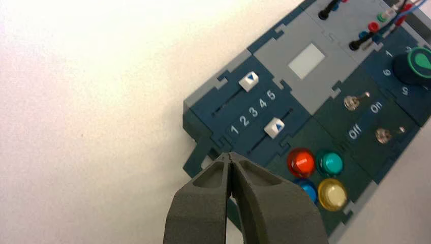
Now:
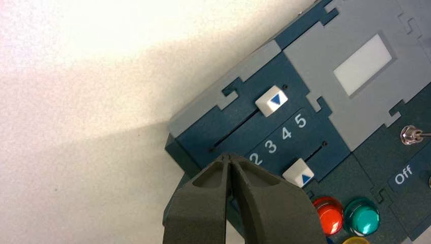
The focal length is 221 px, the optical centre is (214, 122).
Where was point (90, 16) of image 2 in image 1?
[115, 20]
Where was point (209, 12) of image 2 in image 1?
[193, 15]
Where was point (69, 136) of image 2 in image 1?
[94, 96]
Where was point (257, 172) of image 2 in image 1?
on the gripper
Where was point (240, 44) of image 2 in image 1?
[215, 33]
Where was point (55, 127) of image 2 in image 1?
[85, 89]
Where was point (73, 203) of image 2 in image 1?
[93, 147]
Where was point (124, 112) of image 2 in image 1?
[135, 78]
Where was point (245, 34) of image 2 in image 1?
[218, 27]
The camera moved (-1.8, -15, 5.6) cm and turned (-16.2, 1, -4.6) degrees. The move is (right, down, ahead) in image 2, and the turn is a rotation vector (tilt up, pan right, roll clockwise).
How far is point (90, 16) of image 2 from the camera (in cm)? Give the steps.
In image 1: (115, 20)
Lens distortion: small
Without the rotation = (115, 20) rotated by (16.2, -1, 4.6) degrees = (102, -82)
Shift in y = -82 - 16 = -98 px
Pixels from centre = -82 - 122 = -204 px
Depth = (focal length * move down - pixels from centre * move ahead) / shift = (221 * (-15) - (-204) * 5.6) / (-98) = (-3315 - (-1142.4)) / (-98) = -2172.6 / (-98) = 22.2 cm
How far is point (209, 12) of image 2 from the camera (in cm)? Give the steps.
In image 1: (193, 15)
Lens distortion: small
Without the rotation = (193, 15) rotated by (16.2, -1, 4.6) degrees = (198, -79)
Shift in y = -79 - 12 = -91 px
Pixels from centre = -79 - 122 = -201 px
Depth = (focal length * move down - pixels from centre * move ahead) / shift = (221 * (-15) - (-201) * 5.6) / (-91) = (-3315 - (-1125.6)) / (-91) = -2189.4 / (-91) = 24.1 cm
